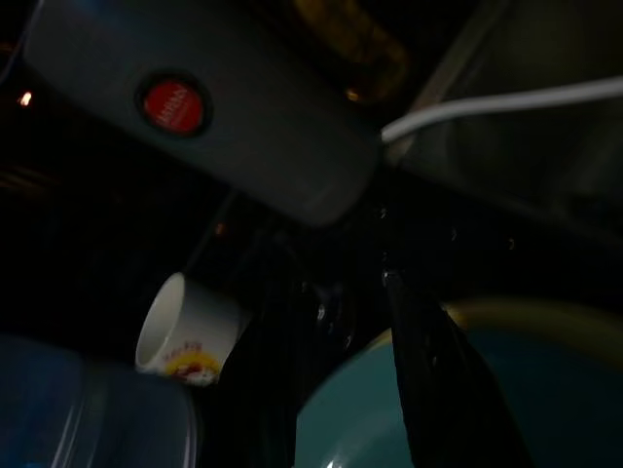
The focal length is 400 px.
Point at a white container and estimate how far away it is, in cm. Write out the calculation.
Position in the image: (193, 327)
Endpoints: (165, 376), (210, 292)
Apparent size = √((210 − 165)² + (376 − 292)²) = 95 px
Physical size ≈ 7.3 cm
Distance = focal length × physical size ÷ apparent size = 400 × 7.3 ÷ 95 = 30.7 cm
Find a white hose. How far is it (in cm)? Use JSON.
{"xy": [451, 111], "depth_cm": 29.1}
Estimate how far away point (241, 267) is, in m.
0.392
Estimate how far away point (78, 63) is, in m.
0.206
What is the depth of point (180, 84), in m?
0.227
